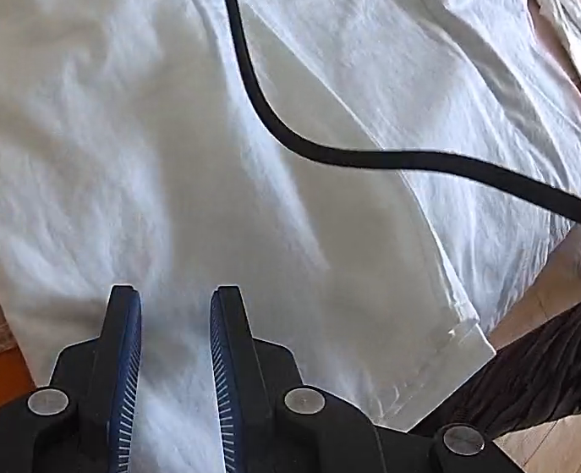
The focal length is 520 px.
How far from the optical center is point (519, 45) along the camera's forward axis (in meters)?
0.285

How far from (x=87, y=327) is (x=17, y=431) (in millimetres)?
48

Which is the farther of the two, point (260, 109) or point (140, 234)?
point (260, 109)

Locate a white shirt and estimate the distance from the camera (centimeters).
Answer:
(185, 46), 15.2 centimeters

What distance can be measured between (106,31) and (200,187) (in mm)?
57

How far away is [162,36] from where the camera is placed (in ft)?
0.492

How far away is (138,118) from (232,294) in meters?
0.058

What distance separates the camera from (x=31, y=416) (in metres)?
0.070

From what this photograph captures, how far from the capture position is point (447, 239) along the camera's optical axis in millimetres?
180

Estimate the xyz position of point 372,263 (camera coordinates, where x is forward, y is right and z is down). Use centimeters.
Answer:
(15.5, 2.5, 0.8)

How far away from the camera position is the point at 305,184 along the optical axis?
0.513ft

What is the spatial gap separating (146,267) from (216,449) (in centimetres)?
4.9

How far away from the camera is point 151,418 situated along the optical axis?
11.3 centimetres

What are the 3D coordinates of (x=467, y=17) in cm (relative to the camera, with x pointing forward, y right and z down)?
(24.6, 9.8, -11.0)

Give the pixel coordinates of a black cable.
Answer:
[236, 20]

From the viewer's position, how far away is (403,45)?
0.219m

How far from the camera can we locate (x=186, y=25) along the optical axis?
0.510ft

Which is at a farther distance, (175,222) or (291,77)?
(291,77)

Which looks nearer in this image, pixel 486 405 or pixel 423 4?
pixel 423 4
